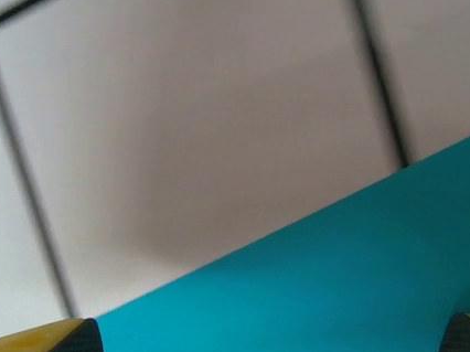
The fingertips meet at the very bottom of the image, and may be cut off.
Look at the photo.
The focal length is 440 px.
Q1. How far forward along the tool axis does the teal paper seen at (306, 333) sit relative to the gripper's fingertips?
A1. about 0.8 centimeters

Q2. Which side of the fingers is the teal paper on, and how far over?
A2. right 0.8 centimeters

